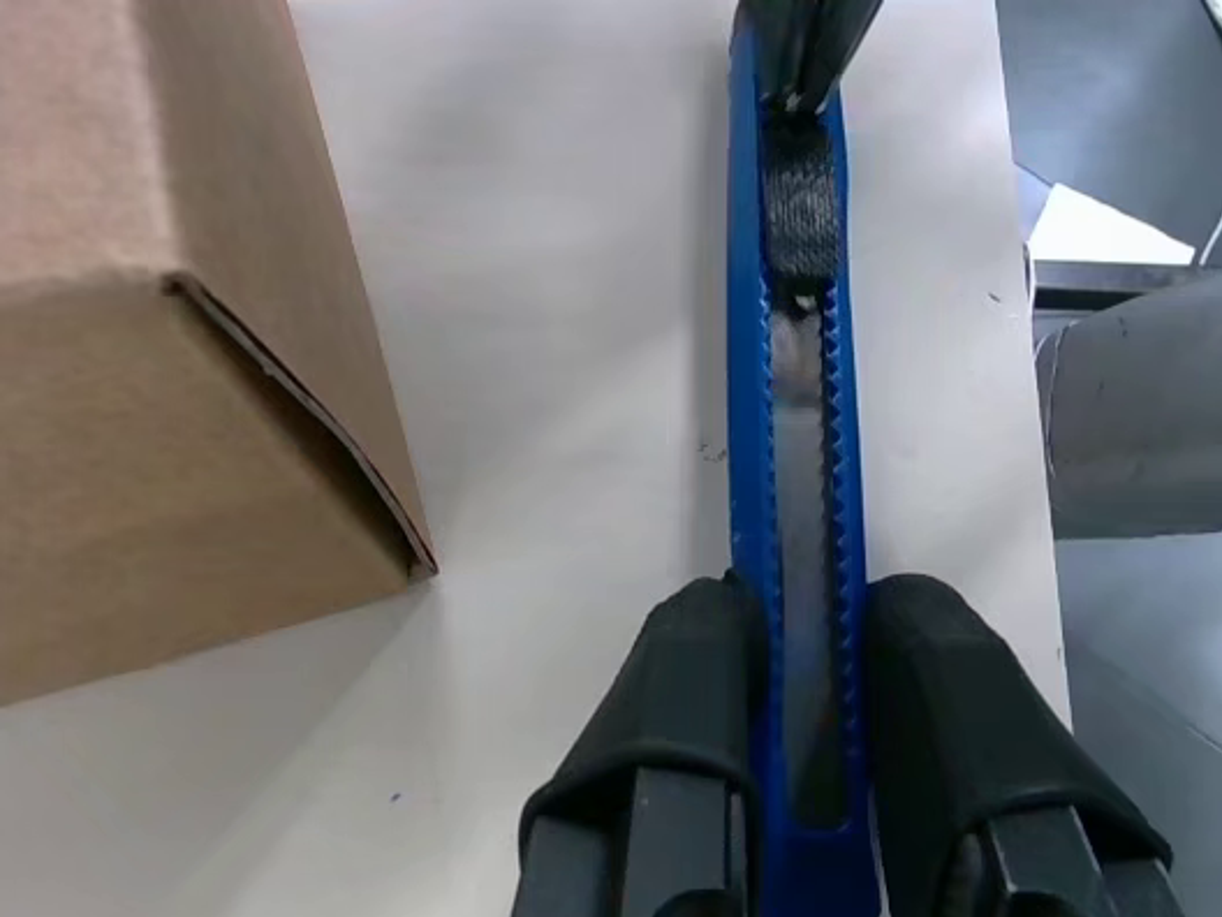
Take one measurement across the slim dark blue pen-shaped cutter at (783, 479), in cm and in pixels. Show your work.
Real size ≈ 1.6 cm
Opposite edges: (730, 479), (860, 479)
Size in the image = 860 − 730 = 130 px
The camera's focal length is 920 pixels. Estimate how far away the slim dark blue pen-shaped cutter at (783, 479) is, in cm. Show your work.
Depth = focal length × real size ÷ size in the image = 920 × 1.6 ÷ 130 = 11.3 cm
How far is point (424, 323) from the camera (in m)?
0.12
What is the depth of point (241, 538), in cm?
7.7
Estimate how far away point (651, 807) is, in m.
0.06
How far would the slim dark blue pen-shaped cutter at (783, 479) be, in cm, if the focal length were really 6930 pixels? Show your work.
Depth = focal length × real size ÷ size in the image = 6930 × 1.6 ÷ 130 = 85.3 cm
